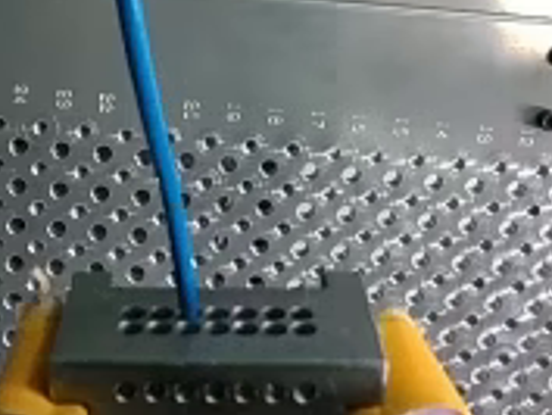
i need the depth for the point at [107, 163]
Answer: Maybe 44.3 centimetres.
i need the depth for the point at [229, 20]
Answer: Maybe 42.7 centimetres.
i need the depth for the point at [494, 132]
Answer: Maybe 45.4 centimetres.
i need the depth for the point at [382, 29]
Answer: Maybe 43.5 centimetres.
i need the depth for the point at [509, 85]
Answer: Maybe 44.8 centimetres.
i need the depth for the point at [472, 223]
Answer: Maybe 47.0 centimetres.
